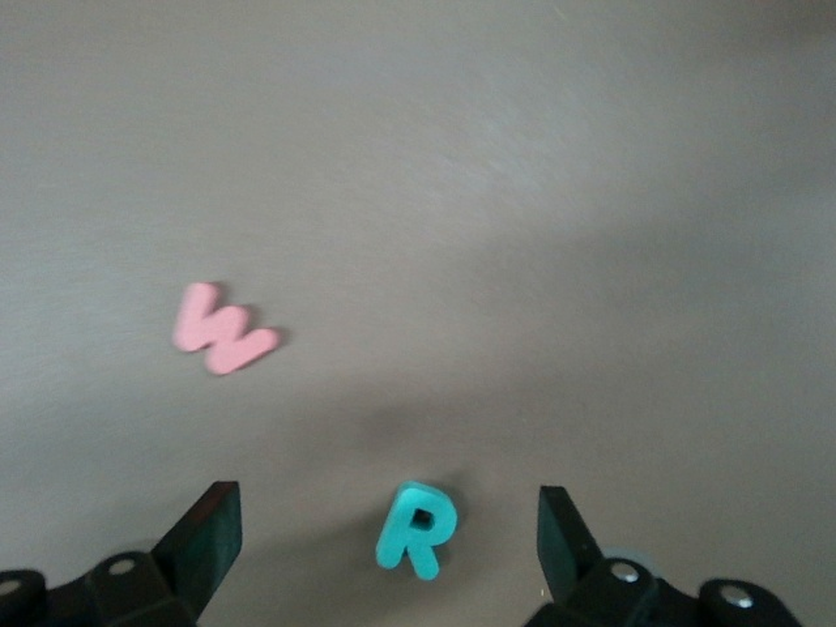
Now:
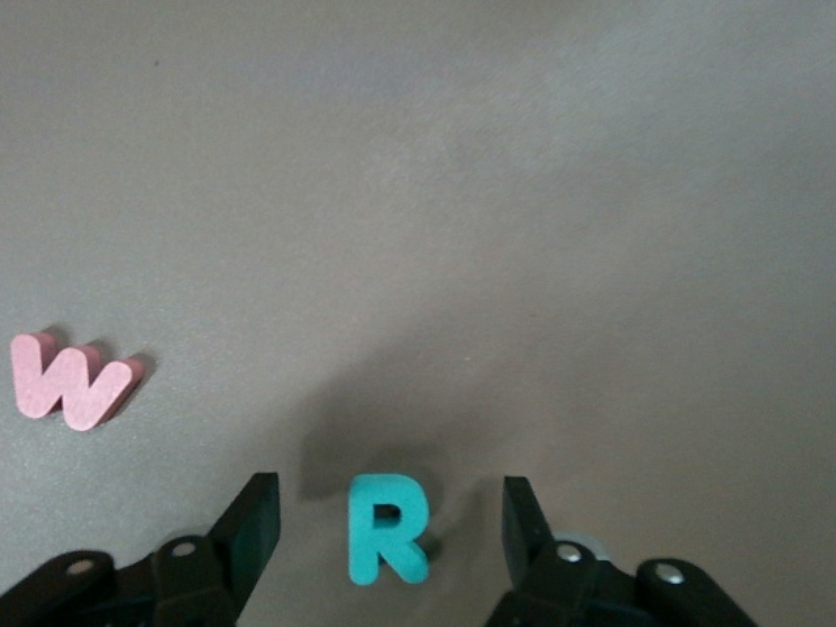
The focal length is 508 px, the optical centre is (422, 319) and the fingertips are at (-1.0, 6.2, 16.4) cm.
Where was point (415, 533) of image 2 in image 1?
[441, 539]
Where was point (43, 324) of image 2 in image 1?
[214, 278]
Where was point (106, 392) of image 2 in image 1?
[247, 349]
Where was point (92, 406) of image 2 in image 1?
[232, 357]
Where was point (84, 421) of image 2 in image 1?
[222, 366]
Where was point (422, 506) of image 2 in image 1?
[452, 519]
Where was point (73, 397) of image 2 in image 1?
[220, 345]
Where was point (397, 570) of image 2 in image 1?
[417, 567]
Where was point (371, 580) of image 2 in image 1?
[393, 566]
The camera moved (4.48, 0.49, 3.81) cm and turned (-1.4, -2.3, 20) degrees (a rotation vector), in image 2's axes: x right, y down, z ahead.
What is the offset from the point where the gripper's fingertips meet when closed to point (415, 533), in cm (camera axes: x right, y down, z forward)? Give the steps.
Match in image 1: (441, 539)
Lens distortion: small
Corrected for the turn = (441, 539) rotated by (1.4, 2.3, -20) degrees = (532, 503)
Shift in x = 532 - 415 = 117 px
Pixels from centre = 532 - 422 = 110 px
Depth = (focal length * move right - pixels from centre * move ahead) / shift = (508 * 4.48 - 110 * 3.81) / 117 = (2275.84 - 419.1) / 117 = 1856.74 / 117 = 15.9 cm
Right of the camera = (x - centre x) * depth / focal length = (415 - 422) * 15.9 / 508 = -0.2 cm
Down from the camera = (y - centre y) * depth / focal length = (533 - 319) * 15.9 / 508 = 6.7 cm
Offset = (right, down, depth) - fingertips = (-0.2, 6.7, 15.9) - (-1.0, 6.2, 16.4) = (0.8, 0.5, -0.5) cm
Between the fingers? yes
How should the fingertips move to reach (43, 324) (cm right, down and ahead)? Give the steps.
Match in image 1: (214, 278)
Lens distortion: small
Corrected for the turn = (214, 278) rotated by (1.4, 2.3, -20) degrees = (233, 336)
Shift in x = 233 - 43 = 190 px
Pixels from centre = 233 - 422 = -189 px
Depth = (focal length * move right - pixels from centre * move ahead) / shift = (508 * 4.48 - (-189) * 3.81) / 190 = (2275.84 - (-720.09)) / 190 = 2995.93 / 190 = 15.8 cm
Right of the camera = (x - centre x) * depth / focal length = (43 - 422) * 15.8 / 508 = -11.8 cm
Down from the camera = (y - centre y) * depth / focal length = (324 - 319) * 15.8 / 508 = 0.2 cm
Offset = (right, down, depth) - fingertips = (-11.8, 0.2, 15.8) - (-1.0, 6.2, 16.4) = (-10.8, -6.0, -0.6) cm
Between the fingers? no
